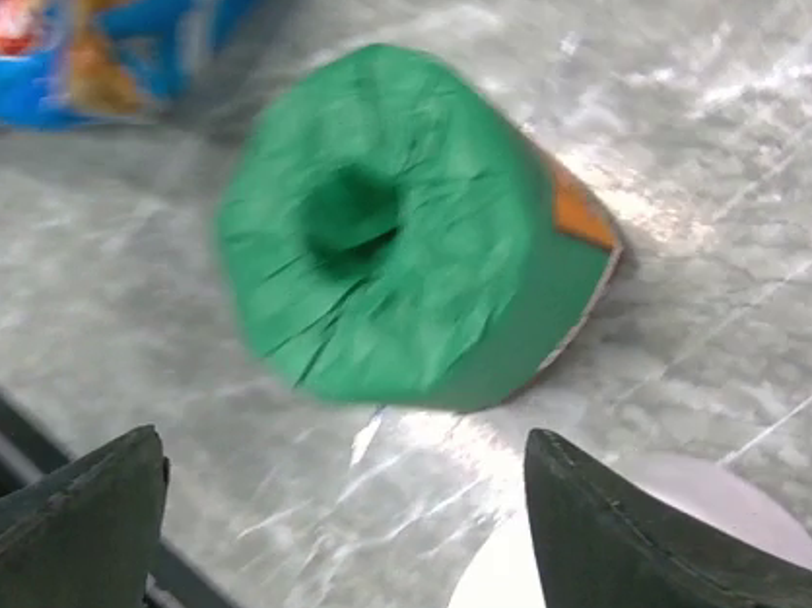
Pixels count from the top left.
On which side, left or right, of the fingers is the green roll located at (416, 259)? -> Pretty sure it's right.
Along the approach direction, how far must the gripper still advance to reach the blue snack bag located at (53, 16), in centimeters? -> 22.8 centimeters forward.
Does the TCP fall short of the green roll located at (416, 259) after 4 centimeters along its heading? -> yes
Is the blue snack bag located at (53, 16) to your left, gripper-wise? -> yes
